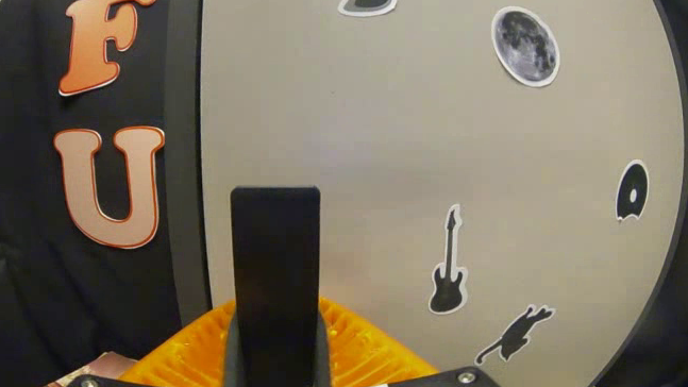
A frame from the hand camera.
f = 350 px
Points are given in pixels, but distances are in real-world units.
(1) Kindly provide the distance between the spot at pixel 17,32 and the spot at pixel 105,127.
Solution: Approx. 48.9 centimetres.
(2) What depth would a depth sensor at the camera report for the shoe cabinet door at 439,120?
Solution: Approx. 14.7 centimetres.
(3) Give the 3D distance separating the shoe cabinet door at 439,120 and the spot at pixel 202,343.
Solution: Approx. 13.9 centimetres.
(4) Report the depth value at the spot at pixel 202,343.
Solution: Approx. 10.6 centimetres.
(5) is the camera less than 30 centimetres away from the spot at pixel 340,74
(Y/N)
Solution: Y.
